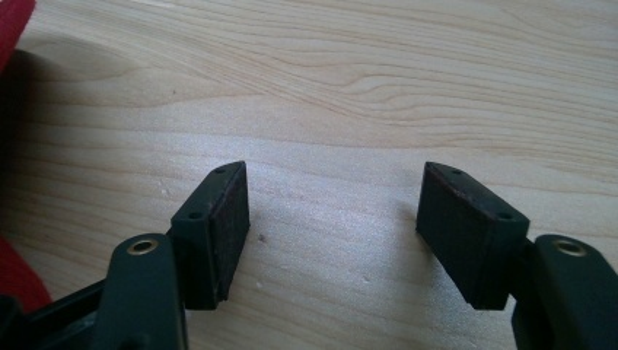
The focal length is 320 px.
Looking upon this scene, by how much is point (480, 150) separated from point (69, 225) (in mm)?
151

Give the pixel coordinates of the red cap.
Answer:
(13,28)

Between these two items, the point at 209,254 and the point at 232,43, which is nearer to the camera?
the point at 209,254

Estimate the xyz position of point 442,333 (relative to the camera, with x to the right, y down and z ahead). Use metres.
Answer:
(0.039, 0.046, 0.092)

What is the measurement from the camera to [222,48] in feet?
0.49

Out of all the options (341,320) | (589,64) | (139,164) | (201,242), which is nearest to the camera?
(201,242)

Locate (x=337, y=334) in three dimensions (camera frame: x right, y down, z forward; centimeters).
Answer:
(0.8, 4.6, 9.2)

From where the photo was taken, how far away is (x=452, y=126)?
12.8 cm

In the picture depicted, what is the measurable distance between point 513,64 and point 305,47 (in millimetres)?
97

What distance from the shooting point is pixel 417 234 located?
0.11 meters

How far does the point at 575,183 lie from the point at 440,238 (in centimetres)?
7.4

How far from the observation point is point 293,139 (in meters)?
0.12

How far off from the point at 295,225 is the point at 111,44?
12.7cm

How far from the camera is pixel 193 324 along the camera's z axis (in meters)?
0.09

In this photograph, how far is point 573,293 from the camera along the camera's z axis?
0.05 meters

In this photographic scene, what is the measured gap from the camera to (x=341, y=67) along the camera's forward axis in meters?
0.14

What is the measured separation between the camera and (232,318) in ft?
0.31

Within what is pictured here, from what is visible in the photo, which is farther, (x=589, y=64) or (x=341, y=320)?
(x=589, y=64)
